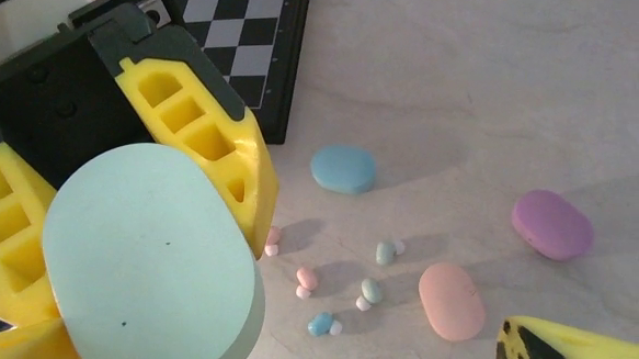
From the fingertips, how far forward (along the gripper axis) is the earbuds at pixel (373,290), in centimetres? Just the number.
21.3
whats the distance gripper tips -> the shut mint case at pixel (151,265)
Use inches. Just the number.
1.3
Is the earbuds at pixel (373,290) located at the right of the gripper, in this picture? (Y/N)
Y
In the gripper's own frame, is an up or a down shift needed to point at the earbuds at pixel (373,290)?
down
